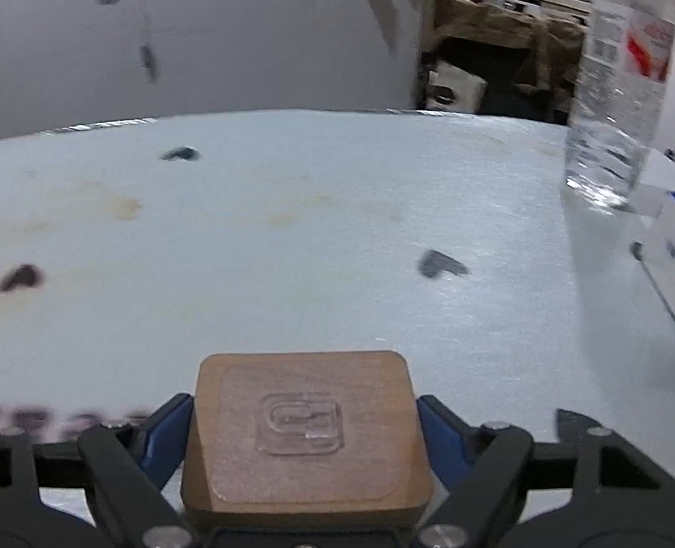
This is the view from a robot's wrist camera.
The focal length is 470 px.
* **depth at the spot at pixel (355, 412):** 12.5 cm
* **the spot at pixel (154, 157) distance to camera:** 34.8 cm
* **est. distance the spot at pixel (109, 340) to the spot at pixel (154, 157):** 20.5 cm
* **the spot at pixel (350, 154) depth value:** 36.0 cm
